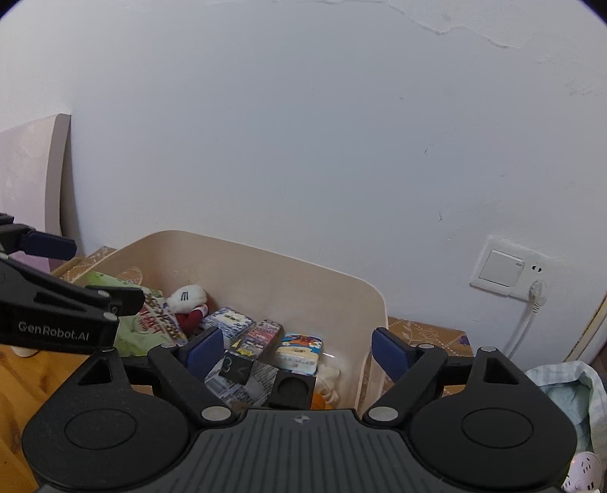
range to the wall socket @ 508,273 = 34 centimetres
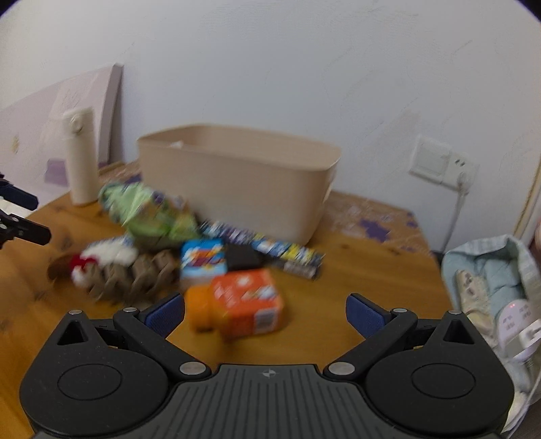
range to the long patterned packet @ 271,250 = 29 centimetres
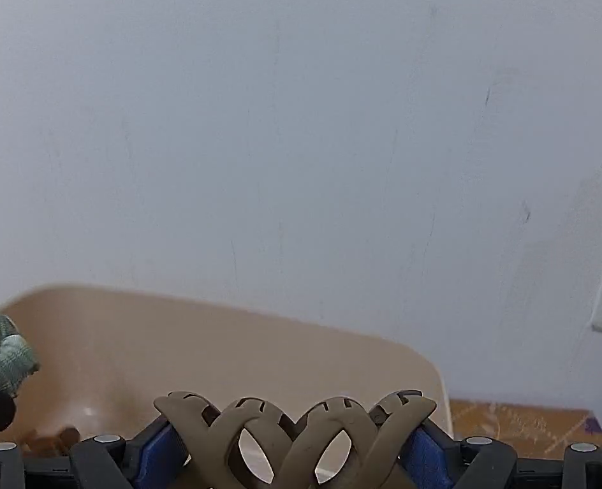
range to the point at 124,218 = 40 centimetres
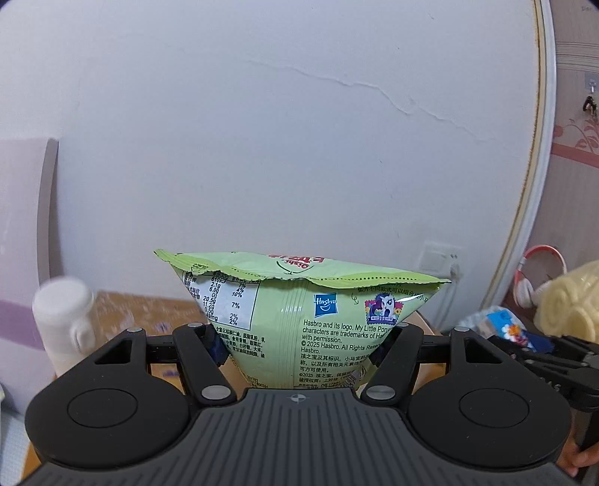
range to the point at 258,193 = 47 centimetres
